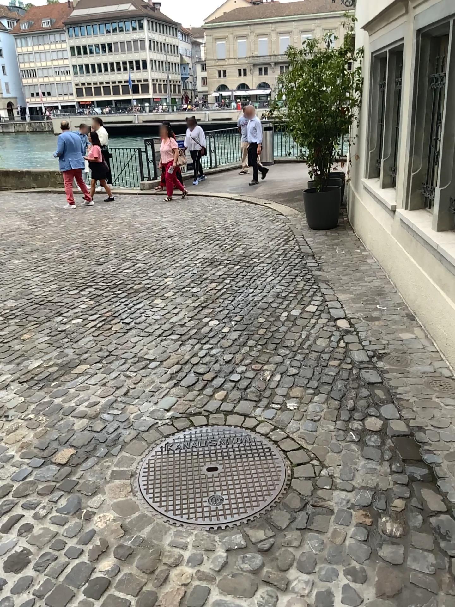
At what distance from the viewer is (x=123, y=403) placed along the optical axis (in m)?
2.99

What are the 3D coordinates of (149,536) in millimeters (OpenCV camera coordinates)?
(-308, 952, 2006)

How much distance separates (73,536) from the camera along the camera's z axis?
79.3 inches

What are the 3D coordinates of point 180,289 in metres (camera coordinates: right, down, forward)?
(-0.46, -0.07, 4.97)

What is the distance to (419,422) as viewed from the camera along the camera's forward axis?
2693 mm

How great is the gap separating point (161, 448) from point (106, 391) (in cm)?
72

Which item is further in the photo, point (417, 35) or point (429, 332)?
point (417, 35)

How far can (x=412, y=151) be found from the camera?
438 centimetres

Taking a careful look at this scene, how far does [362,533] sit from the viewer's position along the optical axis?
1.99 m

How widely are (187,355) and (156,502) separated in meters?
1.48

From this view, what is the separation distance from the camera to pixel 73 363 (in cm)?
351

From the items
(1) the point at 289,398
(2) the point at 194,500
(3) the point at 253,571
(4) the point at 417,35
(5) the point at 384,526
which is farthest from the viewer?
(4) the point at 417,35

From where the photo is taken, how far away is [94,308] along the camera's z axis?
4.52 meters

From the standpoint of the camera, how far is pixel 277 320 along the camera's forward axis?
4.17m

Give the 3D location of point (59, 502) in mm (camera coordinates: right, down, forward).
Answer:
(-729, 896, 2193)

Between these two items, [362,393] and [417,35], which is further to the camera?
[417,35]

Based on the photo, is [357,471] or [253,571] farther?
[357,471]

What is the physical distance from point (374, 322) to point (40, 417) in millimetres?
2552

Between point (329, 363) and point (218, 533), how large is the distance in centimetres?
164

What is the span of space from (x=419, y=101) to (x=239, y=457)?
3338mm

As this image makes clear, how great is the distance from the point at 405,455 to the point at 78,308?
310 centimetres

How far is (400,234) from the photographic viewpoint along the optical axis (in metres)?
4.43

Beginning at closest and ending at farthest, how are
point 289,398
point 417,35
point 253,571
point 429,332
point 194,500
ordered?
point 253,571, point 194,500, point 289,398, point 429,332, point 417,35
